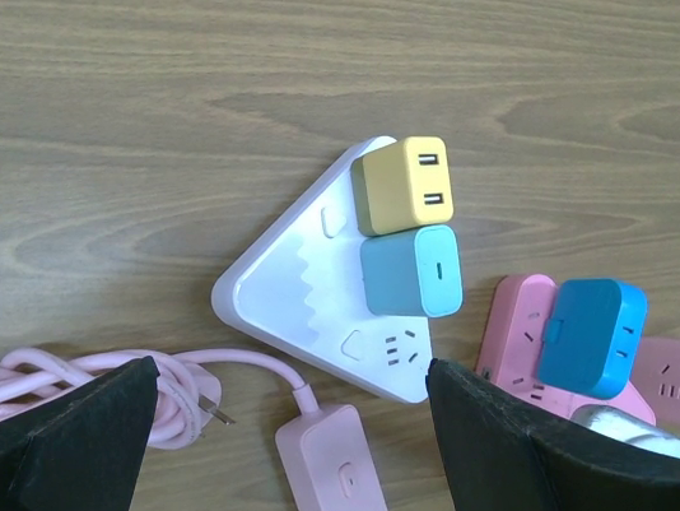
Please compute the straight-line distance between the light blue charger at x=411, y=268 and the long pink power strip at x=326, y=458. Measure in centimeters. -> About 11.0 cm.
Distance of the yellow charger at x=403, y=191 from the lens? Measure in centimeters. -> About 22.7 cm.
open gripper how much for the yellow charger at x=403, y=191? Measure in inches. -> About 1.9 in.
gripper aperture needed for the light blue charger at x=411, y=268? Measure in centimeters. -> About 4.7 cm.
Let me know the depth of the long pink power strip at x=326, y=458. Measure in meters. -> About 0.264 m.
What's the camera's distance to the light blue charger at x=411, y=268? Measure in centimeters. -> About 23.1 cm.
